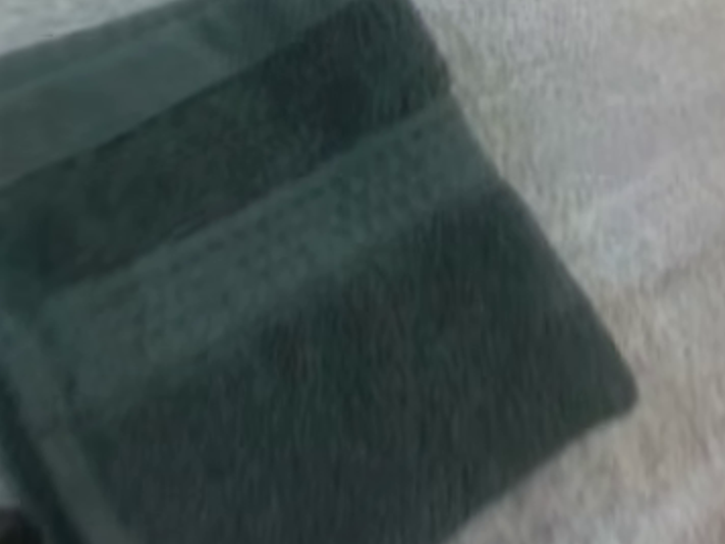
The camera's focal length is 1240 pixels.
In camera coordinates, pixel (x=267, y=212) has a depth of 29.6 centimetres.
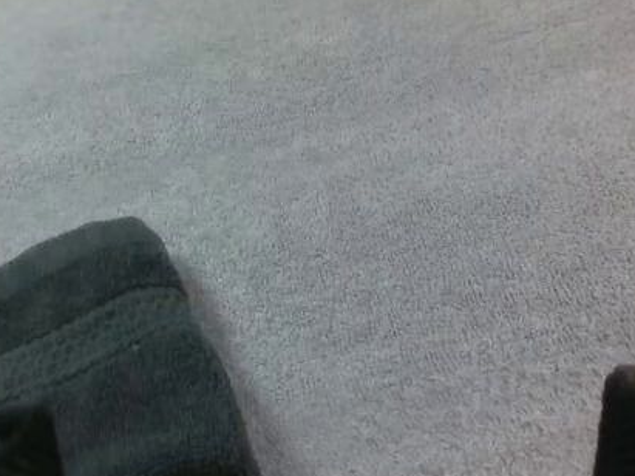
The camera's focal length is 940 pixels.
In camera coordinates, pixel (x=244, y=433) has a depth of 32.3 centimetres.
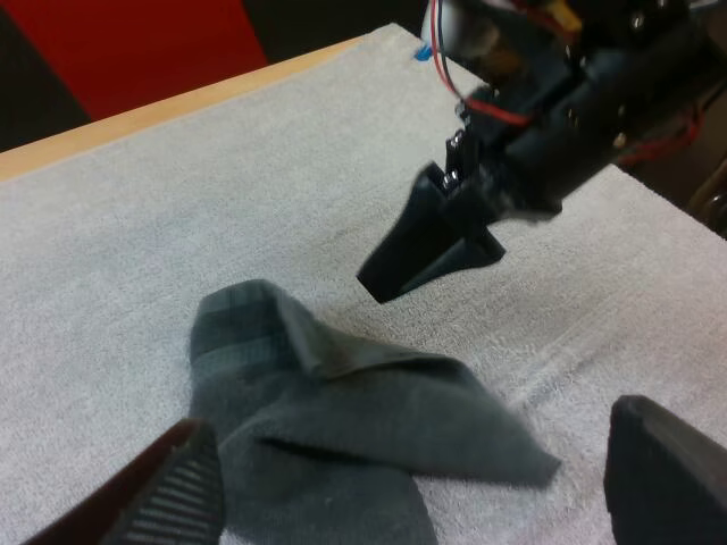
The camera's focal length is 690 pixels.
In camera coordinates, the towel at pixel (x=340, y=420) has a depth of 46.5 centimetres.
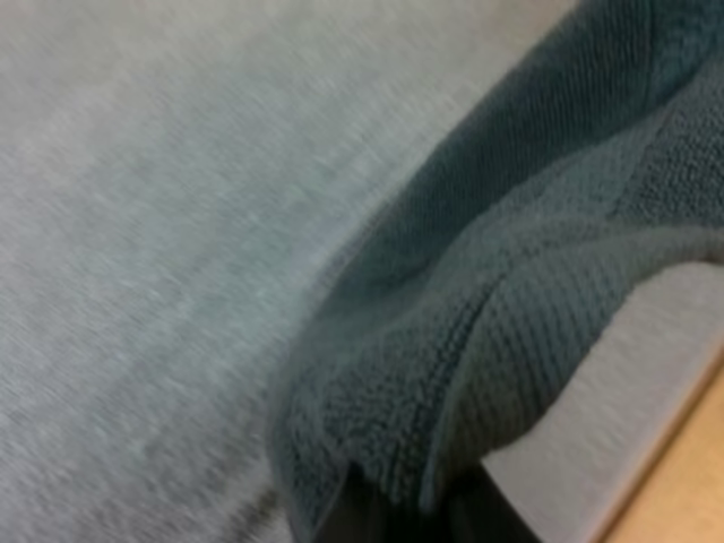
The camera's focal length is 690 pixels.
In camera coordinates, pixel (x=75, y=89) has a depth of 39.3 centimetres.
